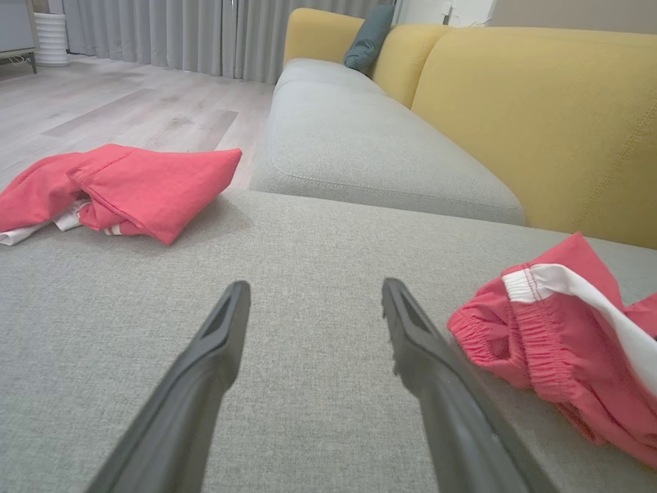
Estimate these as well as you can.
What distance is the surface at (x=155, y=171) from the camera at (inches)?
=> 11.8 inches
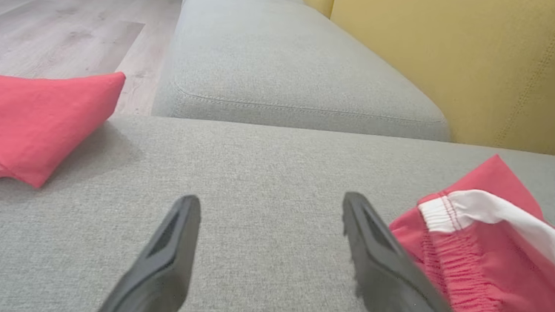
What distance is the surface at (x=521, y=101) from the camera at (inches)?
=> 25.4 inches
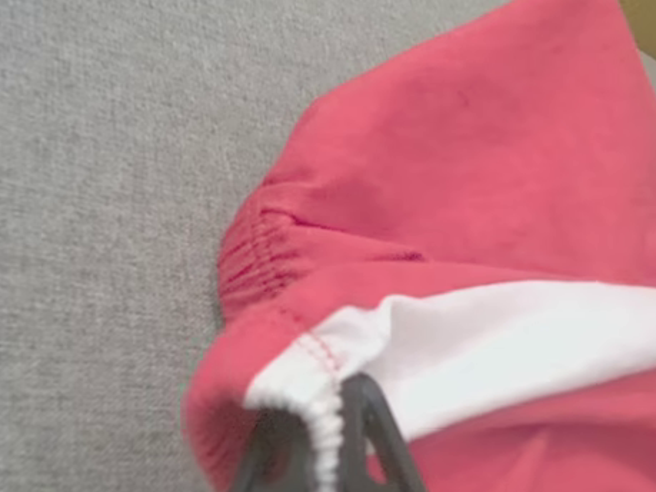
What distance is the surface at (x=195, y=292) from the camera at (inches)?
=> 6.1 inches
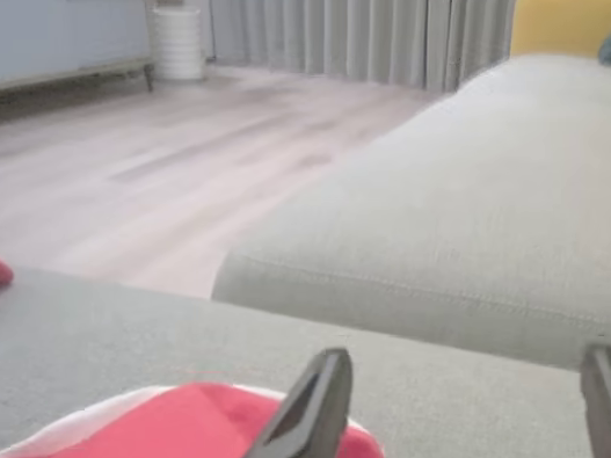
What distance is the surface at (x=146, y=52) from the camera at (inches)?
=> 129.5 inches
